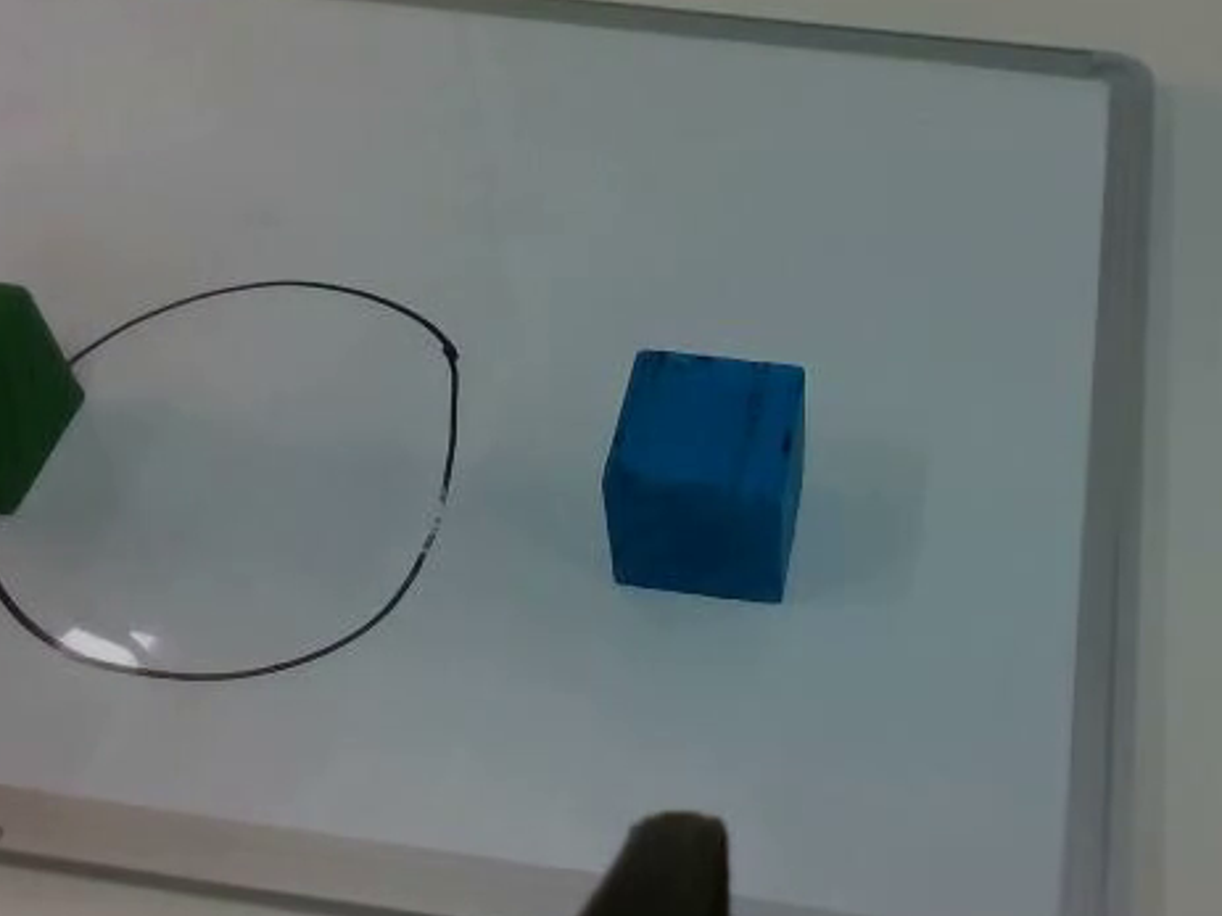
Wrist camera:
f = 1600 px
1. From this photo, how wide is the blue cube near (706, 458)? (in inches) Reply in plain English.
Around 2.1 inches, I'd say.
